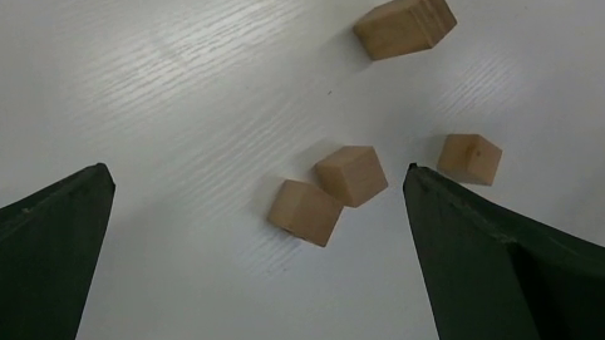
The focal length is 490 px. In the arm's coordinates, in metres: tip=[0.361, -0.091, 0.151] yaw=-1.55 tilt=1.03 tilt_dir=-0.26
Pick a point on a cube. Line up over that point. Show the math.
Cube: at (350, 173)
Going straight down, the gripper lands at: (159, 172)
Error right in the picture ≈ 0.113 m
Error up in the picture ≈ -0.002 m
Picture right, in the arm's axes = (cos(yaw), sin(yaw)) = (cos(-1.55), sin(-1.55)) = (0.021, -1.000)
Picture up, in the arm's axes = (-sin(yaw), cos(yaw)) = (1.000, 0.021)
Move = error right × picture right + error up × picture up = 0.113 × (0.021, -1.000) + (-0.002) × (1.000, 0.021) = (0.000, -0.113) m
New position = tip + move = (0.361, -0.091) + (0.000, -0.113) = (0.361, -0.204) m
Distance to move = √(0.000² + (-0.113)²) = 0.113 m
Lined up before the move (within 0.02 m)? 0.113 ≥ 0.02, so no
